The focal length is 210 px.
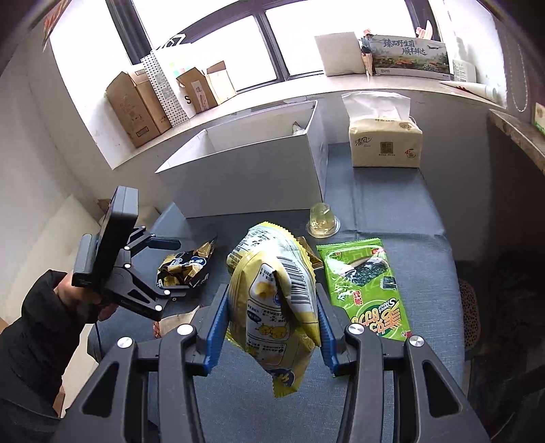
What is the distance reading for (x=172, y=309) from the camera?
263mm

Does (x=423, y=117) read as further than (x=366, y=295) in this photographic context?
Yes

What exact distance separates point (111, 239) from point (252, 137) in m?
0.391

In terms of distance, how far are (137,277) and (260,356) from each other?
7.47 inches

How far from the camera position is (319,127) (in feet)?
1.079

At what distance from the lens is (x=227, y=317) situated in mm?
96

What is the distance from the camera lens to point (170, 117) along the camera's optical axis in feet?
2.516

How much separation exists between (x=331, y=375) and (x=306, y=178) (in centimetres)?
23.7

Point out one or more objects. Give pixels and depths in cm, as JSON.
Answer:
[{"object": "white box", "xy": [251, 174], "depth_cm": 29.3}, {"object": "yellow snack bag", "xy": [272, 300], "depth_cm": 8.2}, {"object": "green seaweed packet", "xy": [364, 289], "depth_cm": 18.5}, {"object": "tissue pack", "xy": [385, 143], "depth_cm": 29.2}]

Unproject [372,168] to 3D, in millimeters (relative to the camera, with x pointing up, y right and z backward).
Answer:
(123, 191, -337)

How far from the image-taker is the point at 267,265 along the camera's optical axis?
3.33 inches

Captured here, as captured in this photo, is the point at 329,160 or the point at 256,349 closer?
the point at 256,349

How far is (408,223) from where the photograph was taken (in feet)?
0.767

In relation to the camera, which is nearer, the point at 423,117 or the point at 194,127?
the point at 423,117

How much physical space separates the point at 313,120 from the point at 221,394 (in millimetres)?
380

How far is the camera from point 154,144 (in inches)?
24.76

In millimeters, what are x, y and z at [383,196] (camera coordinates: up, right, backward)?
(60, 175, -281)

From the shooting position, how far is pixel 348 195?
0.308 metres
